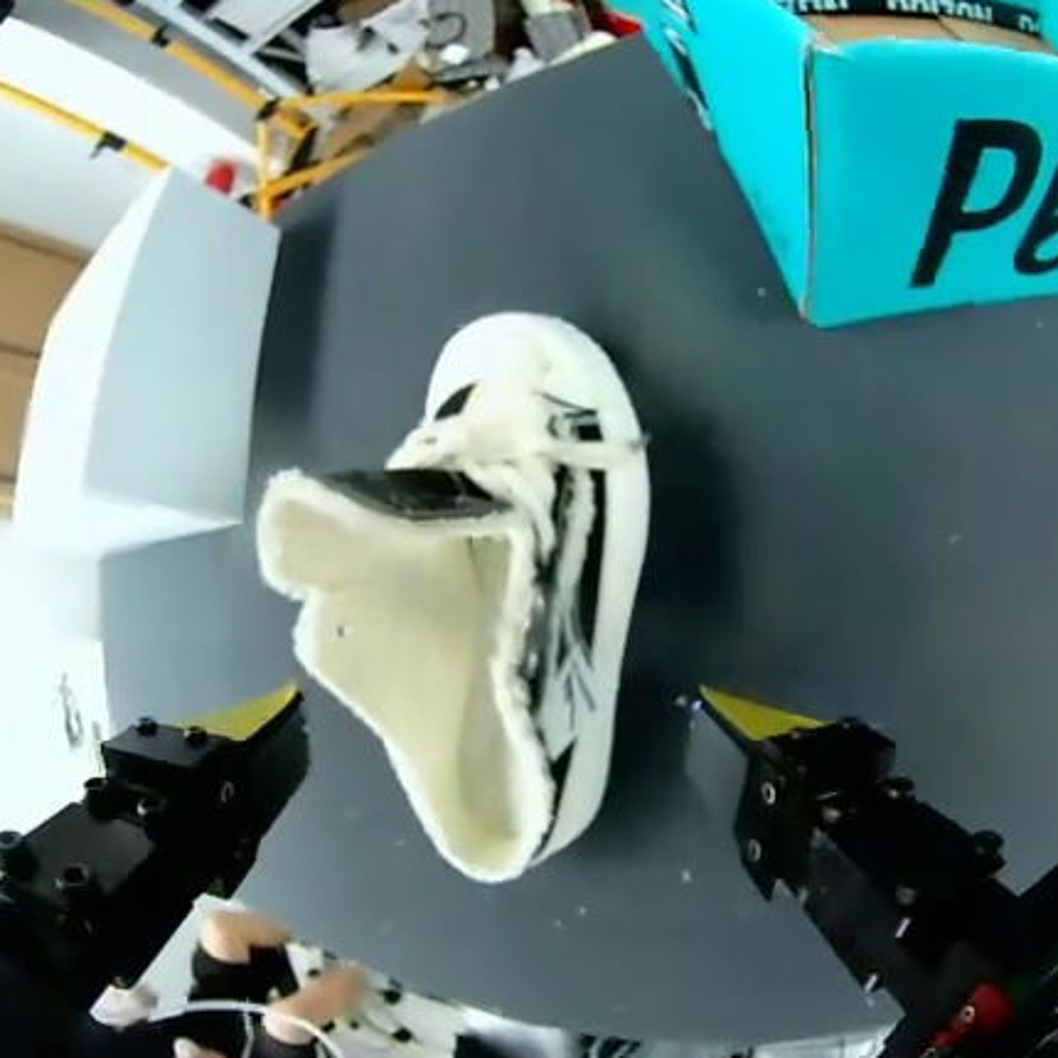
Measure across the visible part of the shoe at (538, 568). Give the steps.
Physical size ≈ 15.4 cm
Endpoints: (349, 708), (649, 488)
Size in the image = √((649 - 349)² + (708 - 488)²) = 372 px
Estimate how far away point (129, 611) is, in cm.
48.6
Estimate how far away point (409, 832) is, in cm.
27.0
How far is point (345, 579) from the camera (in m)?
0.192
